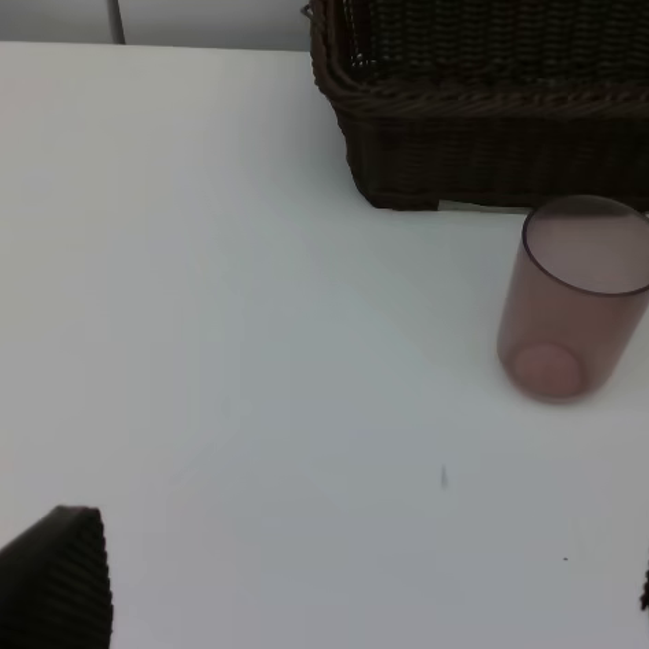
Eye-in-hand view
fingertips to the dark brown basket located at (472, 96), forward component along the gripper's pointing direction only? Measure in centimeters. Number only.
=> 37
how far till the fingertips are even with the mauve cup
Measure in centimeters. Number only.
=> 30
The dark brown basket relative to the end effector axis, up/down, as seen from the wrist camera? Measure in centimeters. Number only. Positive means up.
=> +1
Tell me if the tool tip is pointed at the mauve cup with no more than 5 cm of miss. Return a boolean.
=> False
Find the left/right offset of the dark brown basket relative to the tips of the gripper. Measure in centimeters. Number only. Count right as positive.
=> +6
